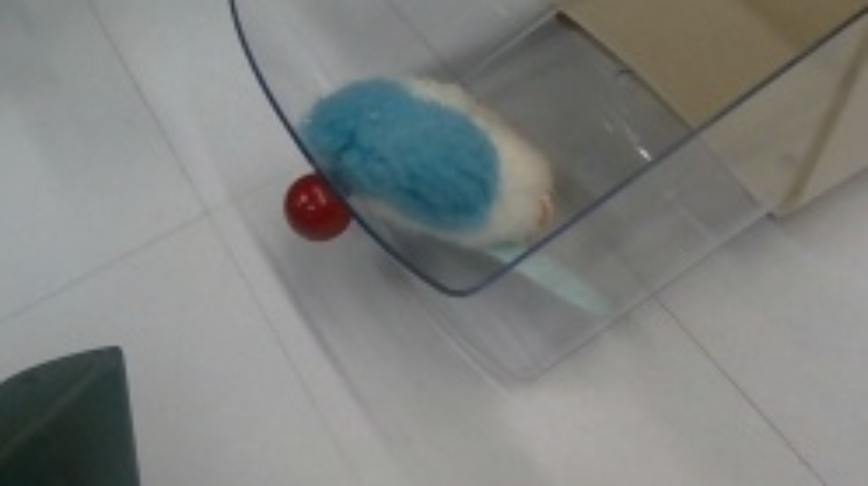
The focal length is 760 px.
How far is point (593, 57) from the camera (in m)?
0.247
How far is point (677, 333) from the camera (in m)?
0.196
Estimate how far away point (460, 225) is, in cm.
17.4
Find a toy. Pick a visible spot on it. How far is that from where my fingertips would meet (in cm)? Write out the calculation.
Where the fingertips would meet: at (499, 372), depth ≈ 11.2 cm
Toy: at (428, 155), depth ≈ 17.0 cm
Ahead = object depth − fingertip depth = 17.0 − 11.2 = 5.8 cm
Right of the fingertips ≈ -1.1 cm
Down from the fingertips ≈ -4.5 cm
Total distance = √(ahead² + right² + down²) = √(5.8² + (-1.1)² + (-4.5)²) = 7.4 cm
